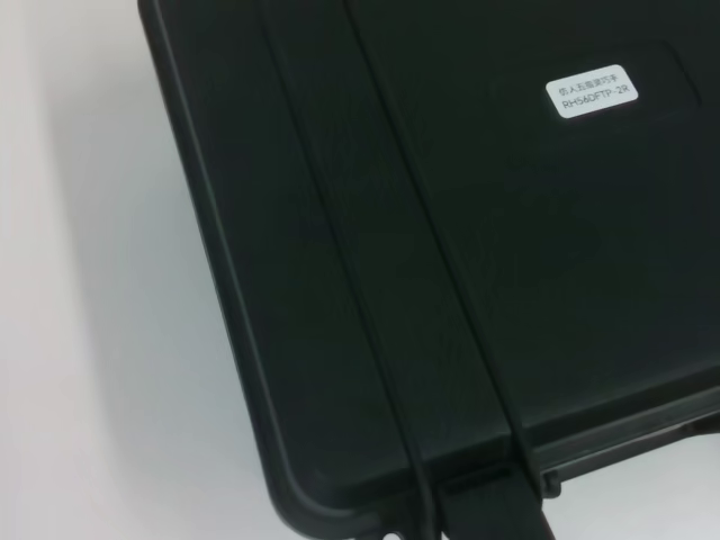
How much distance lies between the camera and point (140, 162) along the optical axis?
0.325 metres

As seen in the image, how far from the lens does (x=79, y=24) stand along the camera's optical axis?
13.91 inches

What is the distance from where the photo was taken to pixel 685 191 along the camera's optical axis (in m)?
0.212

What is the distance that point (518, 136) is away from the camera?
0.216 meters

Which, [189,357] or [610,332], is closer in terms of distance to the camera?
[610,332]

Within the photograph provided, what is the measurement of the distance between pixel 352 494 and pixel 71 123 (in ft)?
0.797

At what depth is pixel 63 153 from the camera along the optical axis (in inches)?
12.77

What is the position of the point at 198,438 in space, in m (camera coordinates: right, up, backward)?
(-0.067, -0.066, -0.287)

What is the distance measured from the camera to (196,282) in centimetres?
31.1

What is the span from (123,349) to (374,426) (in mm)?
160

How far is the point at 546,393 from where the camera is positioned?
7.21 inches

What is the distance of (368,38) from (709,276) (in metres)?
0.128

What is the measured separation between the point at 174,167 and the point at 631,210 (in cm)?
20.8

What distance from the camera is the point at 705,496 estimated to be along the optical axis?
0.936ft

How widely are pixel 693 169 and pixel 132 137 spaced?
0.794ft

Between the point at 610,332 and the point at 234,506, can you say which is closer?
the point at 610,332

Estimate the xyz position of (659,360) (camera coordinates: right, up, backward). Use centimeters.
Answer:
(8.2, -2.2, -18.9)

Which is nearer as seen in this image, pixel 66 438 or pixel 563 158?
pixel 563 158

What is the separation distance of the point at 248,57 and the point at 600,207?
0.120 metres

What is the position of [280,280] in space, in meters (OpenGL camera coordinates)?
(-0.022, -0.001, -0.192)

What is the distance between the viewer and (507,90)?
0.223 m
